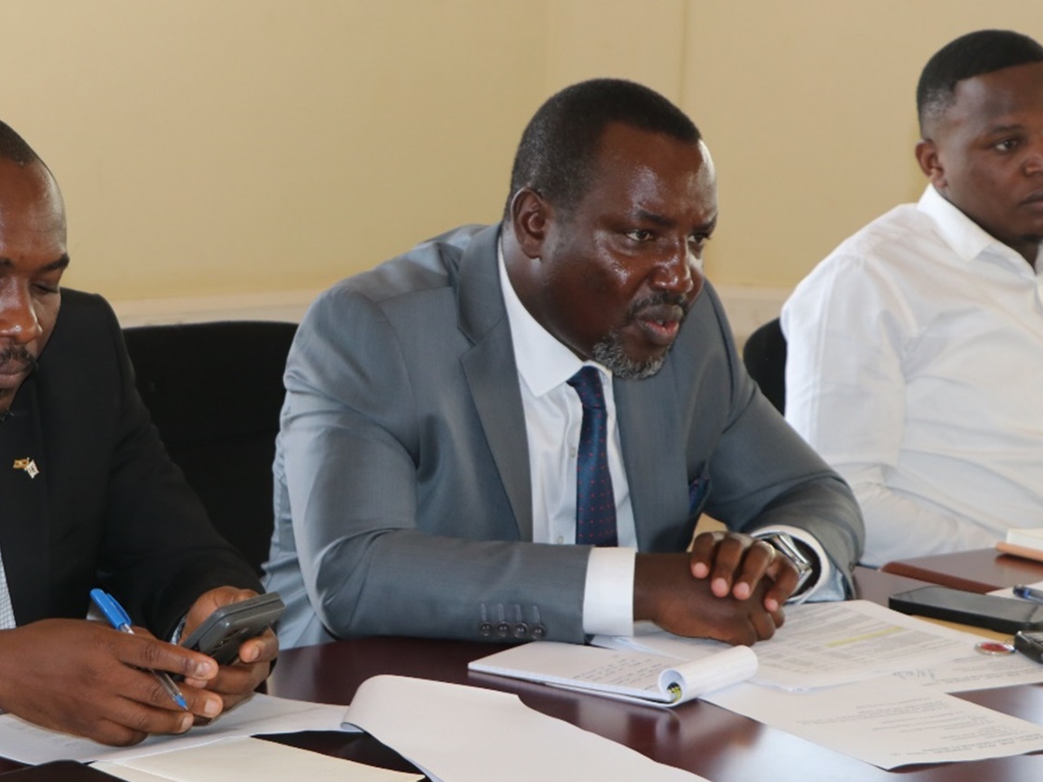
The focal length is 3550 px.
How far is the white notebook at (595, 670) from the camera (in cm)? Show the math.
Edges: (468, 668), (754, 674)
Physical size ≈ 21.8 cm
Size in the image = √((754 − 468)² + (674 − 668)²) = 286 px
Depth = focal length × physical size ÷ size in the image = 3550 × 21.8 ÷ 286 = 270.6 cm
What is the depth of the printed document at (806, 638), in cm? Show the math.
Edges: (593, 643), (974, 638)
Physical size ≈ 30.0 cm
Size in the image = √((974 − 593)² + (643 − 638)²) = 381 px
Depth = focal length × physical size ÷ size in the image = 3550 × 30.0 ÷ 381 = 279.5 cm
